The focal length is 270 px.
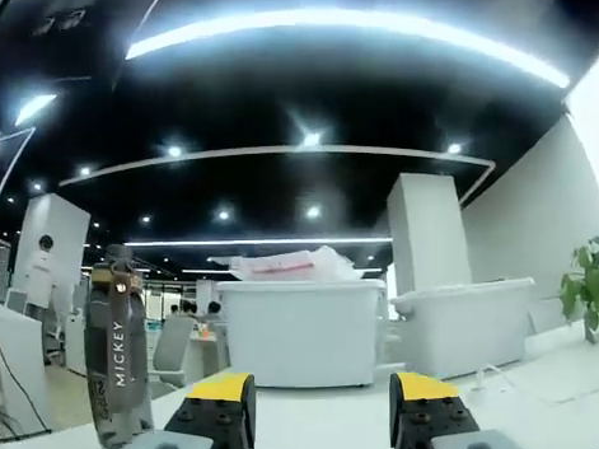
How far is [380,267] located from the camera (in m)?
5.777

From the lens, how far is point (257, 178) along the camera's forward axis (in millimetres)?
3724

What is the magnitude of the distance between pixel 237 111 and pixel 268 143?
59.7 centimetres

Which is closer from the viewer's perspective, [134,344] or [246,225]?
[134,344]

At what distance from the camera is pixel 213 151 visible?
302.9 cm

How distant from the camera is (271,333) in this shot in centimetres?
62.1

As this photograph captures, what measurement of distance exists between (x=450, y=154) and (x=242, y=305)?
121.39 inches

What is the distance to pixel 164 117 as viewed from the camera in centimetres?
262.4

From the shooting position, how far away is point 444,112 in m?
2.355

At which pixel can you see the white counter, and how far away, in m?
[328,438], 0.295 m

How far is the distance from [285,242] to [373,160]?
2.714 m

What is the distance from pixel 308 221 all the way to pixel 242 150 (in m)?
2.144

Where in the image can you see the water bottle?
(117, 365)

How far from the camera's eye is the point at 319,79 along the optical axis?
7.367 ft

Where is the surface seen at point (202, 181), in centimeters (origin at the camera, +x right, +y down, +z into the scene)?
(-143.6, -65.1, 376.9)

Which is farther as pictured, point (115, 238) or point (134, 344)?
point (115, 238)

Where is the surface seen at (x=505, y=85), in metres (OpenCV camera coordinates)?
(1.951, -1.429, 1.779)

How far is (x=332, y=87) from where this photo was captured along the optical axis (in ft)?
7.593
